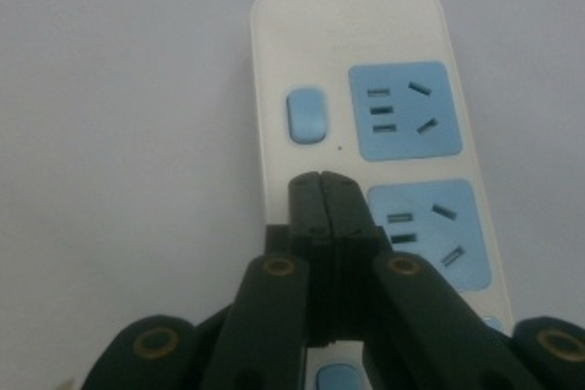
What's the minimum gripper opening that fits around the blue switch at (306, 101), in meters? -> The blue switch at (306, 101) is approximately 0.012m in width.
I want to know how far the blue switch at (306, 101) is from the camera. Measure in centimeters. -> From the lens, the blue switch at (306, 101) is about 12.6cm away.
